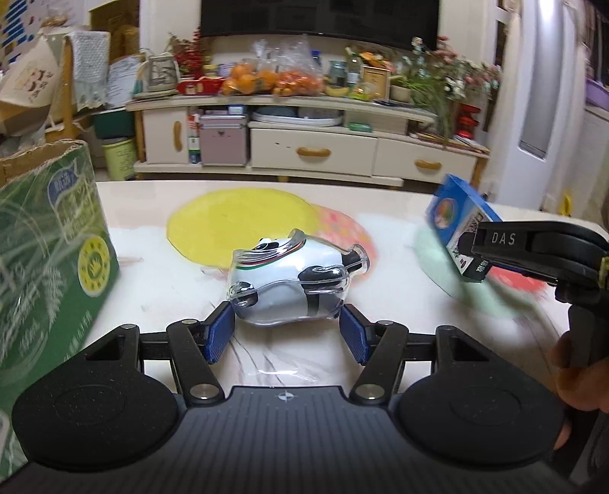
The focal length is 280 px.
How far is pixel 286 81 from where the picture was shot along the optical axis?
41.78 inches

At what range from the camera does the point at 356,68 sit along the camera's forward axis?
1256 mm

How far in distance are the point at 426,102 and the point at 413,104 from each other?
91 millimetres

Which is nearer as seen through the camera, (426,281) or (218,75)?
(426,281)

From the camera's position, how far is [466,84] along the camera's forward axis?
1.12 metres

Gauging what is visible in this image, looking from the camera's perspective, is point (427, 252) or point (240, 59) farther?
point (240, 59)

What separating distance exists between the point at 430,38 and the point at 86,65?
1.71 metres

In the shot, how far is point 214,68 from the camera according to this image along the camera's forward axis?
120.2 centimetres

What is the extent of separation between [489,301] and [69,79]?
4.971 feet

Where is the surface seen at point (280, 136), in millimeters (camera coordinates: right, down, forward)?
(-32, -463, 1191)

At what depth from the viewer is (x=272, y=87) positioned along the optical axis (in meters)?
1.10

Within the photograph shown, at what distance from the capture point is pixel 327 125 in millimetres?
1194

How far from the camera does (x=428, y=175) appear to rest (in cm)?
127.2

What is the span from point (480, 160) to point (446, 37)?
2.342 feet

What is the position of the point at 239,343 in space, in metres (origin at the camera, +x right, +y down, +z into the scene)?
(-0.031, 0.065, 0.172)

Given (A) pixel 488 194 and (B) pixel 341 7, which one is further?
(A) pixel 488 194

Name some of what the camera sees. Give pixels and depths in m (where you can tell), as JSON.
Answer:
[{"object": "green carton", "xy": [50, 258]}, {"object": "desk", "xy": [160, 266], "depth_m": 0.227}]

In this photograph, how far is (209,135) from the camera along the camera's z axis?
1209 mm
